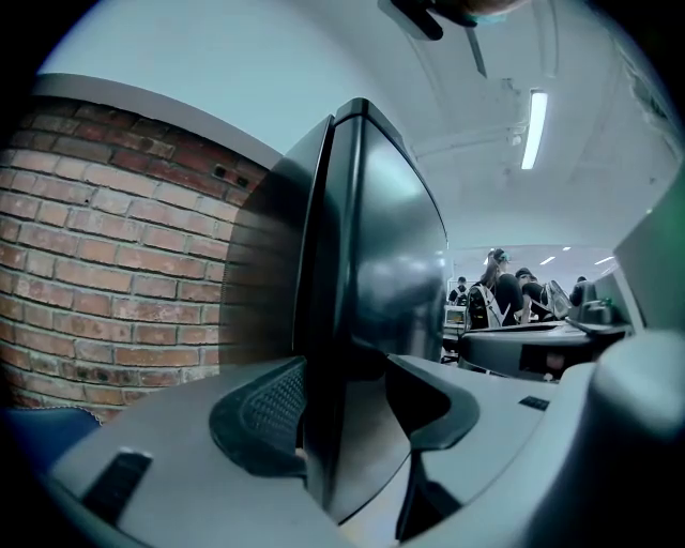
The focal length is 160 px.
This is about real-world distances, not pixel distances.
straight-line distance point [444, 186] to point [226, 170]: 126 in
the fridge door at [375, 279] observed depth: 4 in
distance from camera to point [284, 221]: 5 in
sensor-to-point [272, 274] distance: 5 in
